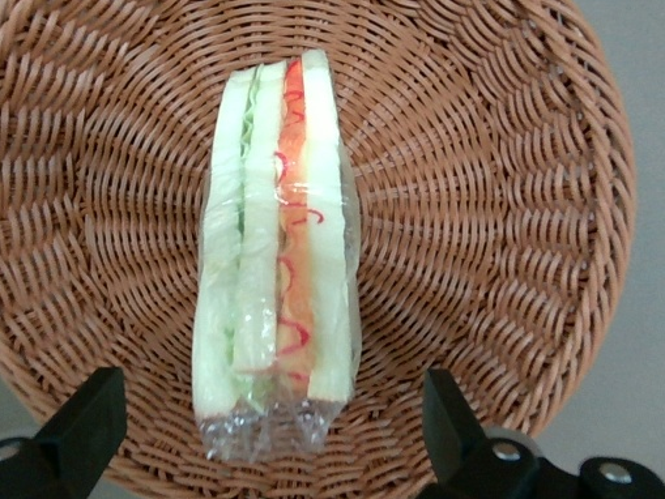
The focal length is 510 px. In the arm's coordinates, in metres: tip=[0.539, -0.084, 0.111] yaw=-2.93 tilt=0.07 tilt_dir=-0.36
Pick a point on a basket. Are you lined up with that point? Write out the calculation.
Basket: pixel (508, 157)
Where the gripper would land: (278, 376)
Gap right in the picture ≈ 0.101 m
Gap up in the picture ≈ 0.068 m
Picture right, in the arm's axes = (cos(yaw), sin(yaw)) = (cos(-2.93), sin(-2.93)) = (-0.978, -0.210)
Picture up, in the arm's axes = (-sin(yaw), cos(yaw)) = (0.210, -0.978)
Move = gap right × picture right + gap up × picture up = 0.101 × (-0.978, -0.210) + 0.068 × (0.210, -0.978) = (-0.084, -0.088) m
New position = tip + move = (0.539, -0.084) + (-0.084, -0.088) = (0.455, -0.172) m
Distance to move = √((-0.084)² + (-0.088)²) = 0.122 m
Lined up (within 0.02 m)? 0.122 ≥ 0.02, so no
